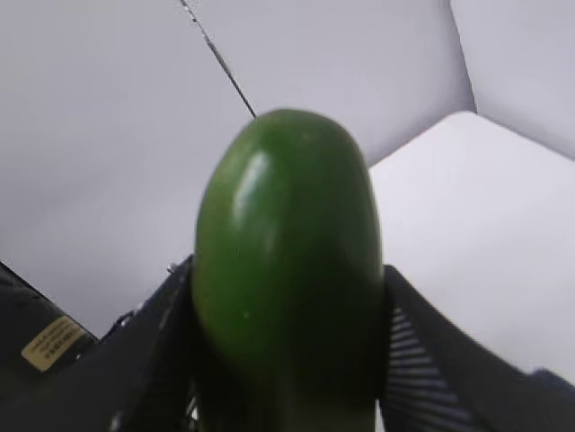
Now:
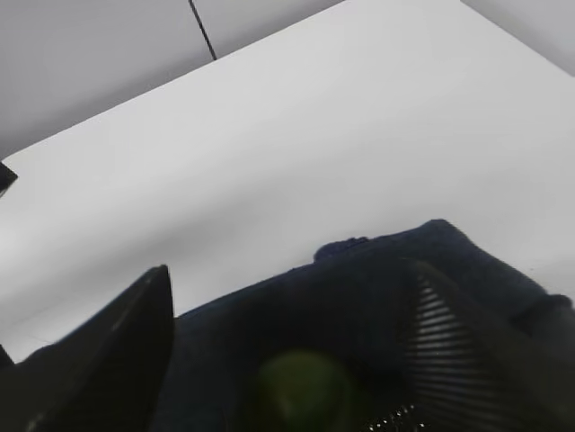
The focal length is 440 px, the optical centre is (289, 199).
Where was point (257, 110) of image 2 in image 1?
hidden
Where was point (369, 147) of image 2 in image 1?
[462, 255]
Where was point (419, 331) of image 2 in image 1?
on the gripper
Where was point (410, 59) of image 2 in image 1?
[481, 171]
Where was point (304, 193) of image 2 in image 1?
hidden
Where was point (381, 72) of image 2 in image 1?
[457, 186]
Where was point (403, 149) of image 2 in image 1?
[494, 255]
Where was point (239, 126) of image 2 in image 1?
hidden
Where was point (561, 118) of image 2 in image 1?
out of view
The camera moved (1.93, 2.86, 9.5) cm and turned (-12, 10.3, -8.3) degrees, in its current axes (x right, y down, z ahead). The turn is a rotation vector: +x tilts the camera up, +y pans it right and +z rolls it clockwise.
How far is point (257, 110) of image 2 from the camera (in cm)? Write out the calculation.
In image 1: hidden, so can't triangulate
Depth by eye ≈ 53.8 cm
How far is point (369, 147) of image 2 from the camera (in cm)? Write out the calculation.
In image 1: (462, 255)
Lens distortion: small
With the camera's turn undone = (462, 255) rotated by (12, -10.3, 8.3) degrees = (372, 179)
Disparity in y = 179 - 147 = 32 px
Pixels from centre = 179 - 199 = -20 px
Depth = (focal length × move down - pixels from centre × move ahead) / disparity = (440 × 2.86 - (-20) × 9.5) / 32 = (1258.4 - (-190)) / 32 = 1448.4 / 32 = 45.3 cm
